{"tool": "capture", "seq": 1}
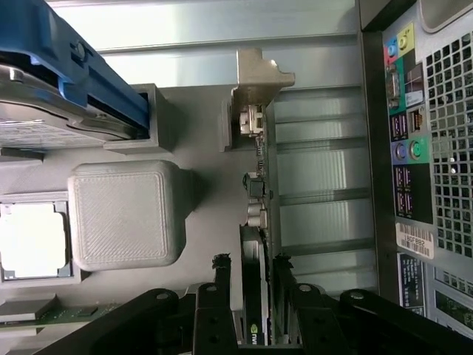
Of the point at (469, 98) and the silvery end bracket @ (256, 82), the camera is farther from the point at (469, 98).
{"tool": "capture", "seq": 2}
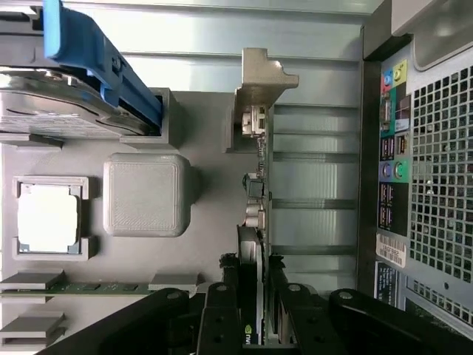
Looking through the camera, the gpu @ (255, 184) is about 6.0 in away.
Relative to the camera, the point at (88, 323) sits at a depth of 9.3 in.
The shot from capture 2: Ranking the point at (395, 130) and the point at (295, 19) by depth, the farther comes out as the point at (295, 19).
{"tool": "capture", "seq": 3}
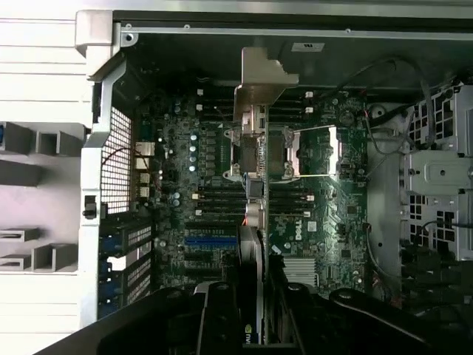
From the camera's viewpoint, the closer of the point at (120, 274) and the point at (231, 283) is the point at (231, 283).
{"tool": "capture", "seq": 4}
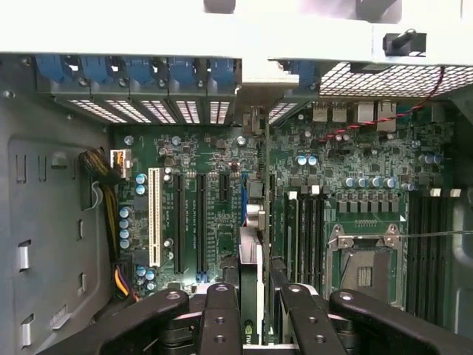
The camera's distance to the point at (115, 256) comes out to 10.1 in.
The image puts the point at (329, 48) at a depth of 4.7 in.
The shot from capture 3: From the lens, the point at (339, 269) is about 15.1 in away.
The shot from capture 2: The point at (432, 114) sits 6.7 in from the camera.
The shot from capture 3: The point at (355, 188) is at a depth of 15.4 in.
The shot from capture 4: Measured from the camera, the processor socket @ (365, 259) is 11.0 in away.
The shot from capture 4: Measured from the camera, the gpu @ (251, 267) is 5.1 in away.
